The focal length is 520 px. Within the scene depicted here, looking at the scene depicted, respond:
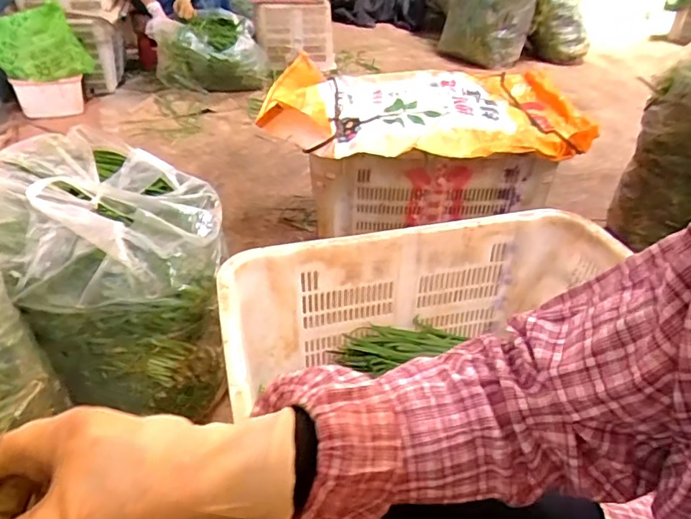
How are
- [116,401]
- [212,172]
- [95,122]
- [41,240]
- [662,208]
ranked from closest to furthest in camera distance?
[41,240]
[116,401]
[662,208]
[212,172]
[95,122]

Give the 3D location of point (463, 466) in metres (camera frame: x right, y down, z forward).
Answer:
(0.074, 0.129, 0.324)

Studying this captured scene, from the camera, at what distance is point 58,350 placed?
2.962 feet

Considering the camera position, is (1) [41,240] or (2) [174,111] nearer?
(1) [41,240]

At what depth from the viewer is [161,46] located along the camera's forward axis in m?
2.27

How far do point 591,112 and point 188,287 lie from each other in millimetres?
2192

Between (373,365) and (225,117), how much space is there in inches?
62.74

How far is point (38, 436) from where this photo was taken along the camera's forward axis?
0.875ft

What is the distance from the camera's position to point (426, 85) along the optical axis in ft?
4.66

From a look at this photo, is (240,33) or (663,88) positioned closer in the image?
(663,88)

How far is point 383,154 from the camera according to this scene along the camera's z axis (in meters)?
1.15

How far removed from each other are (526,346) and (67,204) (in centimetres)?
80.3

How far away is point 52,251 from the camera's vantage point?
0.83 meters

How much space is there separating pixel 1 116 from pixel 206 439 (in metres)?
2.46

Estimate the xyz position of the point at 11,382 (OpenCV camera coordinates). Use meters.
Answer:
(-0.485, 0.178, 0.757)

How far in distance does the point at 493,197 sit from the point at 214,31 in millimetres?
1706

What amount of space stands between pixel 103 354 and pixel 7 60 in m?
1.72

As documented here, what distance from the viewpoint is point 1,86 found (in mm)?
2157

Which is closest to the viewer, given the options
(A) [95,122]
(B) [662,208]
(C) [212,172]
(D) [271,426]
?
(D) [271,426]

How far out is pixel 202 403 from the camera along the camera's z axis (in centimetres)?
96.4

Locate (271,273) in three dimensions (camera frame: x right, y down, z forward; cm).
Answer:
(-12.4, 2.3, 86.6)

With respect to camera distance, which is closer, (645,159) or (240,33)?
(645,159)

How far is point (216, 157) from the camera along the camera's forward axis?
193.6 centimetres
